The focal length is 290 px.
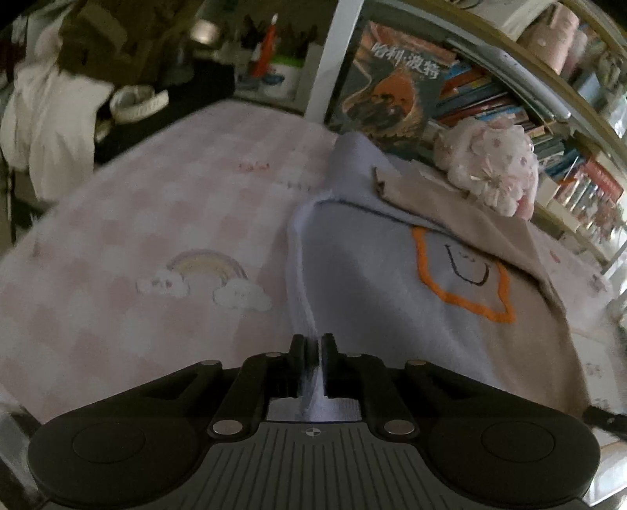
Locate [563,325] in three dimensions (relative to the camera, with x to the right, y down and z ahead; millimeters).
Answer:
(341, 75, 288)

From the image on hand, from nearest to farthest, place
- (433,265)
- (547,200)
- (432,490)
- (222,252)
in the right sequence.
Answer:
1. (432,490)
2. (222,252)
3. (433,265)
4. (547,200)

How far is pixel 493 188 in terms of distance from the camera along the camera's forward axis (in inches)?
17.45

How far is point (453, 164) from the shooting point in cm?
45.9

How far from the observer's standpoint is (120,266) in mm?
193

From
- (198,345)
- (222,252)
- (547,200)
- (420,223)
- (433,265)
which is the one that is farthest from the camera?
(547,200)

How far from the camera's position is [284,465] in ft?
0.16

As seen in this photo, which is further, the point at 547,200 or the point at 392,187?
the point at 547,200

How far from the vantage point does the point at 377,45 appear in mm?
390

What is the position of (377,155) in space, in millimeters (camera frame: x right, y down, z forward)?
(87, -161, 381)

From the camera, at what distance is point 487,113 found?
0.48m

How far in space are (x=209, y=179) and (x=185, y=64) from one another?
0.28 m

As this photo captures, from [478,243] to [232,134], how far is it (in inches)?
14.63

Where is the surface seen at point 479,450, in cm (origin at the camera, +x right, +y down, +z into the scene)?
(3.5, 3.8, 4.6)

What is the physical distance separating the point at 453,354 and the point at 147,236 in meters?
0.26

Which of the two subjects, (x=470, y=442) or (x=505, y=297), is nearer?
(x=470, y=442)

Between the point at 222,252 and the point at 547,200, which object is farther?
the point at 547,200

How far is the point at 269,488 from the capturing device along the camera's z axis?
41 millimetres

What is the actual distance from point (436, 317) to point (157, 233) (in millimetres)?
249

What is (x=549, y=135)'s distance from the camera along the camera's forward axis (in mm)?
467

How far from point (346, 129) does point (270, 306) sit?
400 mm

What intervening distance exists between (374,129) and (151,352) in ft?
1.57

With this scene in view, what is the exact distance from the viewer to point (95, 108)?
11.22 inches
